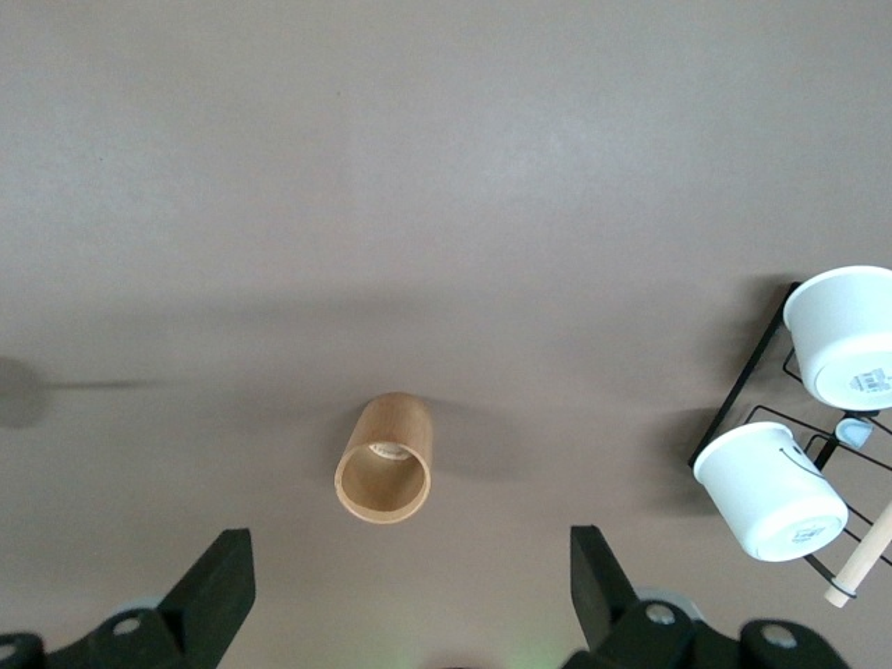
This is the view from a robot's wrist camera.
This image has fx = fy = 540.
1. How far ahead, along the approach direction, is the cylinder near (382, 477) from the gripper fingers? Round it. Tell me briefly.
36 centimeters along the approach axis.
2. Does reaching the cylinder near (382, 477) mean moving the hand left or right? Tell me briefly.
Left for the cylinder near (382, 477).
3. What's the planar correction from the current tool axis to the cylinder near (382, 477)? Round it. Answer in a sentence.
It's 5 centimeters left and 12 centimeters down in the gripper's frame.
